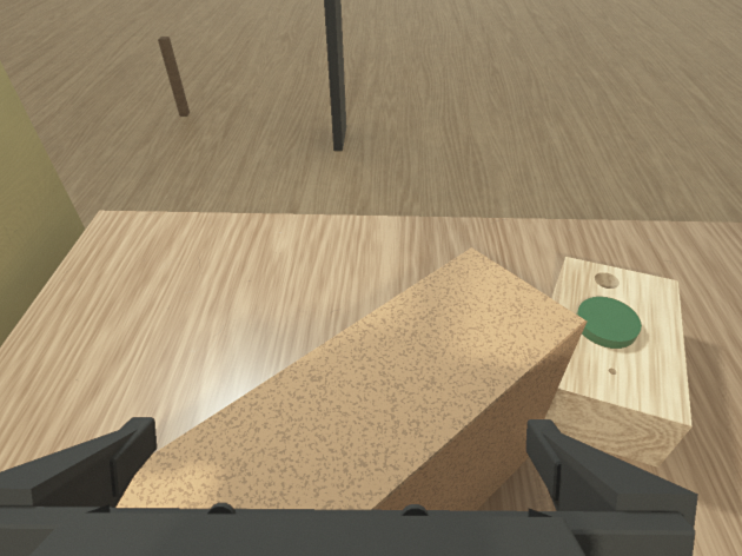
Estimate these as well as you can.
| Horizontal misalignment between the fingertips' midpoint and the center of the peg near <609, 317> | 23 cm |
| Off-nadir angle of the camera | 46° |
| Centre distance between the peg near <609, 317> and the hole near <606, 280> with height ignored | 5 cm |
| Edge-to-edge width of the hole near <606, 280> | 2 cm |
